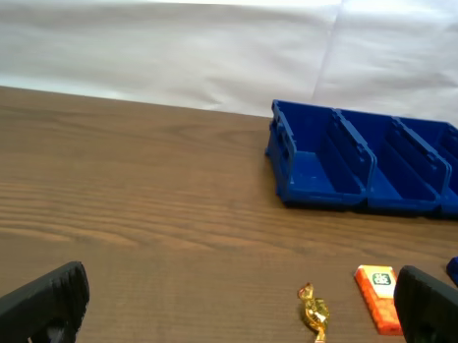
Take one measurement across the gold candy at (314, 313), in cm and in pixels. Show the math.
Real size: about 2.3 cm
Endpoints: (303, 319), (327, 307)
Size in the image = sqrt((327 - 303)^2 + (319 - 307)^2) = 27 px
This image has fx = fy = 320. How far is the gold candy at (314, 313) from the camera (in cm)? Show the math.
Distance = focal length * real size / size in the image = 320 * 2.3 / 27 = 27.3 cm
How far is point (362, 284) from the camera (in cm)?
30.4
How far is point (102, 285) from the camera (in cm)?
26.8
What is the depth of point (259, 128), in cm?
57.2
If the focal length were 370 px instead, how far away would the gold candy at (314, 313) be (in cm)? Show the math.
Distance = focal length * real size / size in the image = 370 * 2.3 / 27 = 31.5 cm
